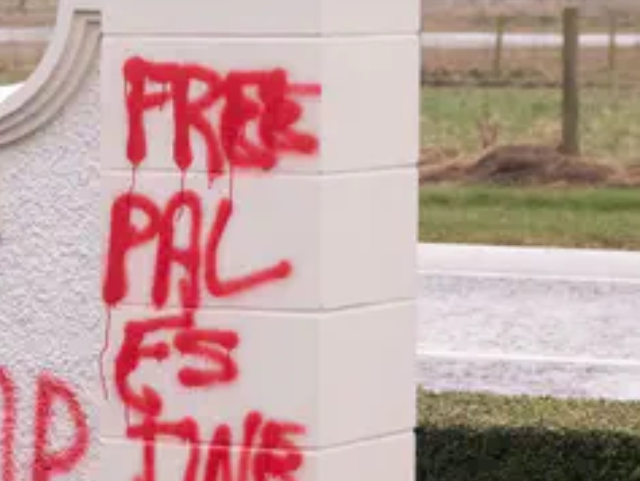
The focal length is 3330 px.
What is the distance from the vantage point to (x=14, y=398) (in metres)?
7.97

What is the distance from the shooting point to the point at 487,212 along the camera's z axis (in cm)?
2304

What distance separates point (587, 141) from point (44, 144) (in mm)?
25018

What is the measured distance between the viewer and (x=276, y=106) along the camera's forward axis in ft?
24.5

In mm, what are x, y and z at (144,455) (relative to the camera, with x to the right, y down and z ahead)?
(-405, 496, 7724)

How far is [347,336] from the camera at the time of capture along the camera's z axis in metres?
7.55

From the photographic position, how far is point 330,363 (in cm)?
750

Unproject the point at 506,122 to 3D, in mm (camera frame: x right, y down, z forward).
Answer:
(2031, -1283, 36279)

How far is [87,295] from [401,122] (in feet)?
2.77

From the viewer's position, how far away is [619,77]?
4449cm

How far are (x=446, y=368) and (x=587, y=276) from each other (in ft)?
11.5

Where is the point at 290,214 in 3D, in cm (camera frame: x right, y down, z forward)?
(-7, -6, 748)

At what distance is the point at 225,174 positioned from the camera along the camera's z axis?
7559mm

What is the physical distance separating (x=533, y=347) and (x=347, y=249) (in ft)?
30.8

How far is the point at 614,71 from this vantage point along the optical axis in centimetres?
4393

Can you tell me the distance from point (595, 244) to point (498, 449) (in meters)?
11.8

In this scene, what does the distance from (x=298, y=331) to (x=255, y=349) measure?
123 mm

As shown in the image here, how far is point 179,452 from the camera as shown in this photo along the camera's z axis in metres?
7.68
